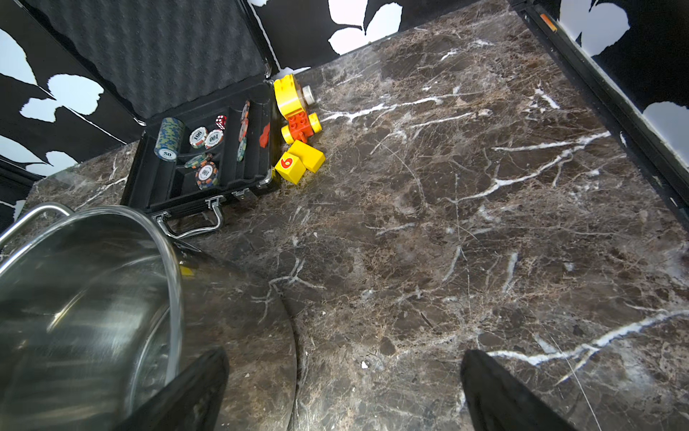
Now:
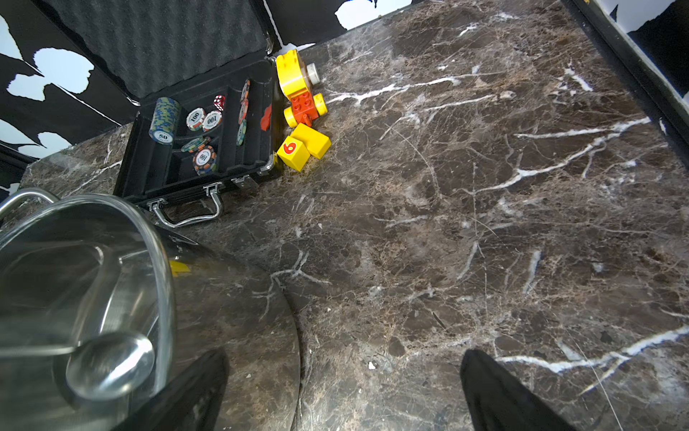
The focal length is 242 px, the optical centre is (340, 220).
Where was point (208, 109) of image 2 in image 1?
[210, 127]
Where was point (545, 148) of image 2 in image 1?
[520, 159]
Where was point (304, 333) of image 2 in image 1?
[301, 336]
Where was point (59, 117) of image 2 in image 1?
[68, 137]
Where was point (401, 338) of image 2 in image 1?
[391, 338]
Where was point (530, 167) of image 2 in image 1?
[506, 177]
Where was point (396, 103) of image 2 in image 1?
[385, 120]
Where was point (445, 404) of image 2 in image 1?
[433, 398]
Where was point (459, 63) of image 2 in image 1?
[441, 84]
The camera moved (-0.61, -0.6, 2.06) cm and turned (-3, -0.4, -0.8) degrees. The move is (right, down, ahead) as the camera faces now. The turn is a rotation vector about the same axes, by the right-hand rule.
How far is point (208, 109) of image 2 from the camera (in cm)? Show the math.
Match in image 1: (210, 127)
Lens distortion: small
With the camera's turn undone = (210, 127) rotated by (3, 0.4, 0.8) degrees = (211, 111)
Parallax in x = 211 − 208 = 3 px, too small to triangulate
Depth by eye ≈ 43.4 cm
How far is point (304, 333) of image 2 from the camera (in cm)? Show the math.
Match in image 1: (301, 336)
Lens distortion: small, but non-square pixels can throw off triangulation
Depth by eye ≈ 26.8 cm
